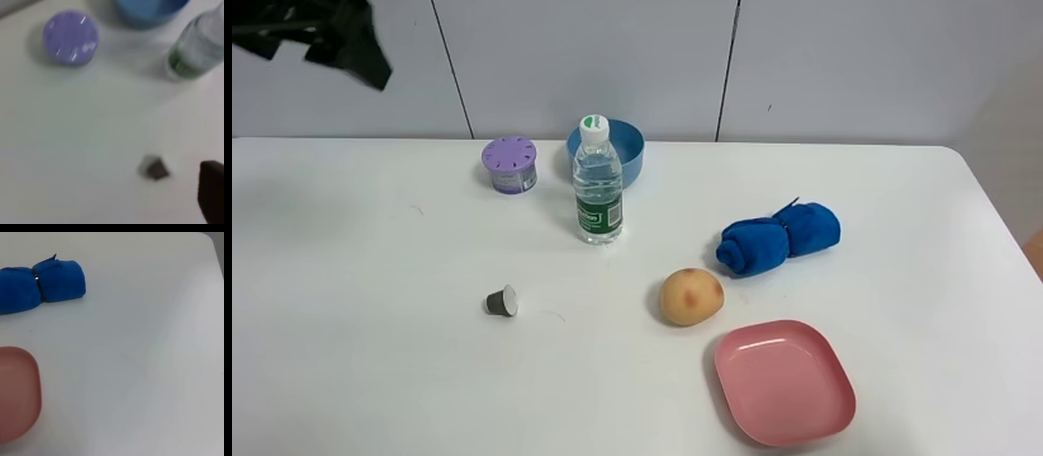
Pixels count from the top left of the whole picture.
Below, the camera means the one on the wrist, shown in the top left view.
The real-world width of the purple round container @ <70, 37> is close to 7.3 centimeters.
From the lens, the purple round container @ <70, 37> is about 37.4 centimeters away.
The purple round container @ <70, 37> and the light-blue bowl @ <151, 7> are 14.2 centimeters apart.
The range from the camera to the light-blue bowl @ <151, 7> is 42.9 centimeters.
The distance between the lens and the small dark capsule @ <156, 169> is 37.7 centimeters.
